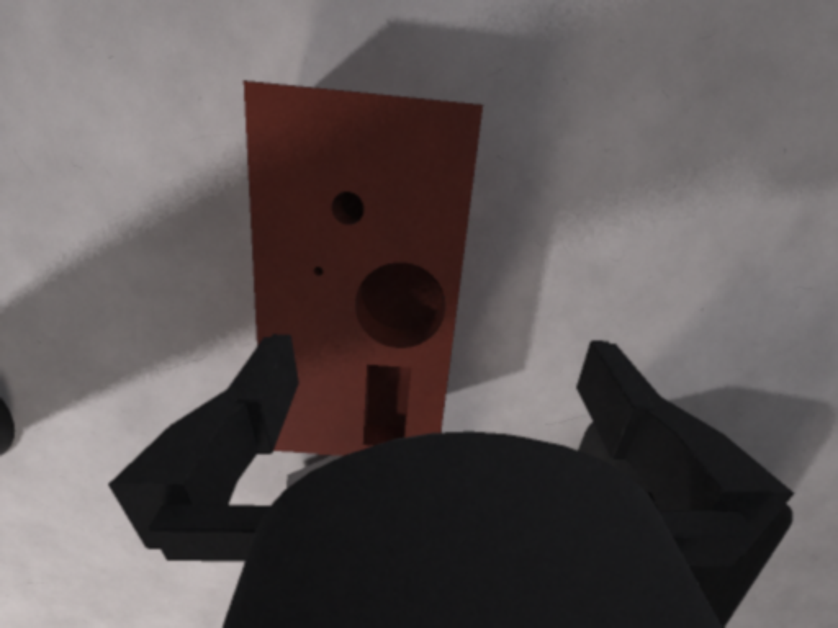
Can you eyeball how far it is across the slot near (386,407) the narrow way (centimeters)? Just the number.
2.4

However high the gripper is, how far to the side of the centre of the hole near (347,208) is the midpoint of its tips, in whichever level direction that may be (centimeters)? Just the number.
6.0

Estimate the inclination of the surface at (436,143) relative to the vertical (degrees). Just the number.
90

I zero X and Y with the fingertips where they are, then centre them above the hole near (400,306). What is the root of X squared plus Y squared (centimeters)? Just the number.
1.7

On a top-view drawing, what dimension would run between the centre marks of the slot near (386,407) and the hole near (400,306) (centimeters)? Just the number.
6.1

